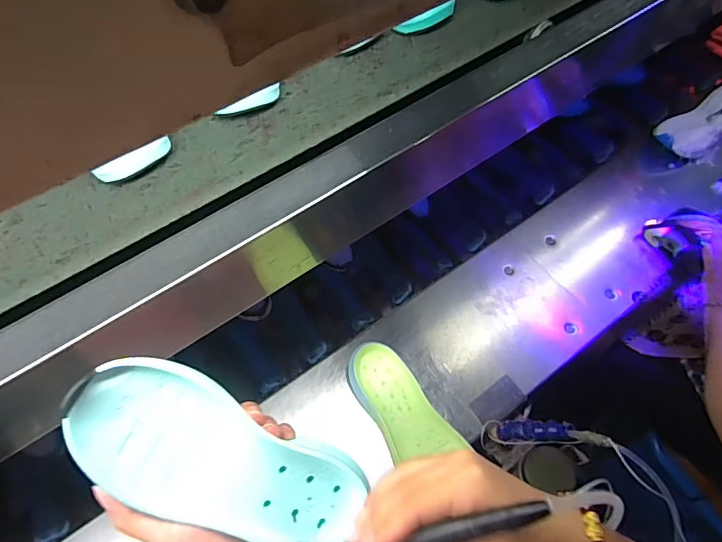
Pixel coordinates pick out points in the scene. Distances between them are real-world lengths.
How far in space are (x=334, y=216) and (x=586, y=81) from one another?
589 millimetres

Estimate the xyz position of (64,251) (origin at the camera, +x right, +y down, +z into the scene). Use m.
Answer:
(-0.235, -0.016, 0.362)

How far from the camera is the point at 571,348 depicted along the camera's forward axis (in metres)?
0.780

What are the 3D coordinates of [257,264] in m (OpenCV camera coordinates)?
(-0.182, -0.011, 0.809)

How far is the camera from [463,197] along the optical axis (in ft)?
3.208

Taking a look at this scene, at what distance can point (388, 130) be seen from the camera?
426 mm

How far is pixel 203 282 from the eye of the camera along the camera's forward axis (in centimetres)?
80.2

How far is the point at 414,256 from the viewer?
926 millimetres

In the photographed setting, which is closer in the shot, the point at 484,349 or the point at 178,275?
the point at 178,275

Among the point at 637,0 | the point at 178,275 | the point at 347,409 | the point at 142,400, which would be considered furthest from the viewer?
the point at 347,409

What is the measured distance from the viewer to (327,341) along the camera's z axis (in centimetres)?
82.2

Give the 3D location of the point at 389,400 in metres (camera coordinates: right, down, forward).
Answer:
(0.043, 0.196, 0.695)

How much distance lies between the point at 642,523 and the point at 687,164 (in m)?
0.702

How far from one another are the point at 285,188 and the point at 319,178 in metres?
0.030

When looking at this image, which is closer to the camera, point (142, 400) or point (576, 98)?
point (142, 400)

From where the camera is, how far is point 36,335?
32.0 centimetres

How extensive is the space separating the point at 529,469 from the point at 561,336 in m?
0.227

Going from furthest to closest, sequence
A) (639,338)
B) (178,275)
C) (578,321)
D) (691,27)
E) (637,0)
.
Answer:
(691,27) → (639,338) → (578,321) → (637,0) → (178,275)

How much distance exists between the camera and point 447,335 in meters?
0.774

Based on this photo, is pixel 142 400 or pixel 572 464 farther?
pixel 572 464

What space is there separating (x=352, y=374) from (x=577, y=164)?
0.697 meters

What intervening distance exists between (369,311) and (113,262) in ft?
1.846

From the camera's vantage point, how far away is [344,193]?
84.9 cm
